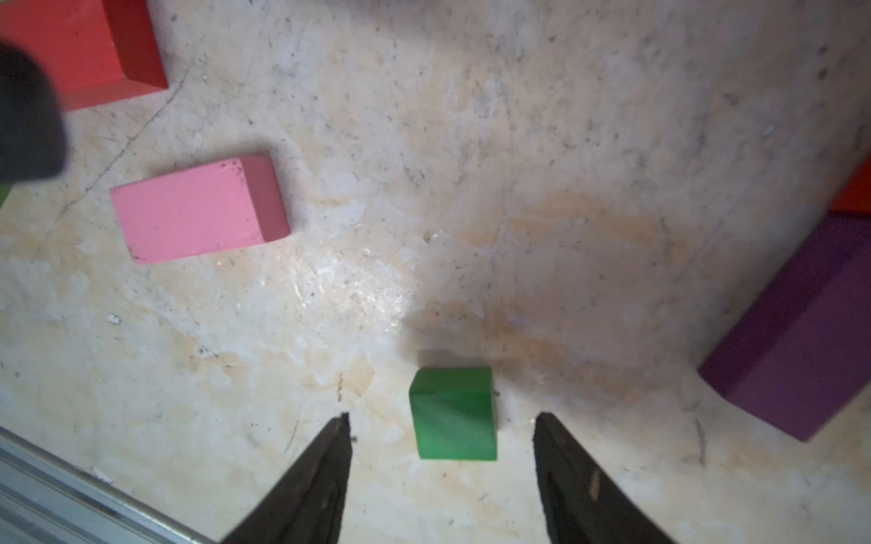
fingertips to the green square block @ (449, 393) along approach axis = 20 mm.
sideways move to the green square block @ (449, 393) = Right 4 mm.
the purple block @ (787, 365) left-right relation to gripper = Right.
jaw tip to the red block @ (89, 40) distance = 171 mm.
fingertip approach offset of the purple block @ (787, 365) = 9 mm.
